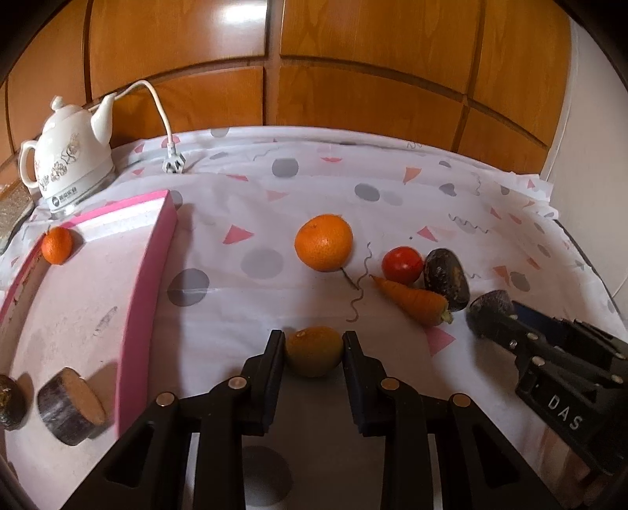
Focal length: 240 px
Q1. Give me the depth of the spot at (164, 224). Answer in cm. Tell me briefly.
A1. The spot at (164, 224) lies at roughly 15.8cm from the camera.

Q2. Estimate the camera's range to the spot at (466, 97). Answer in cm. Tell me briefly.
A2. The camera is separated from the spot at (466, 97) by 31.2cm.

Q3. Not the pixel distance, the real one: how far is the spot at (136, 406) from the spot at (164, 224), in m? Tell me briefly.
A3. A straight line from the spot at (136, 406) to the spot at (164, 224) would be 0.133m long.

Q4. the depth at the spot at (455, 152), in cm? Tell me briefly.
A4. The spot at (455, 152) sits 40.5cm from the camera.

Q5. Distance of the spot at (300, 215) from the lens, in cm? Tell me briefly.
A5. The depth of the spot at (300, 215) is 21.8cm.

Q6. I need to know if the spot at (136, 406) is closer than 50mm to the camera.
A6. No

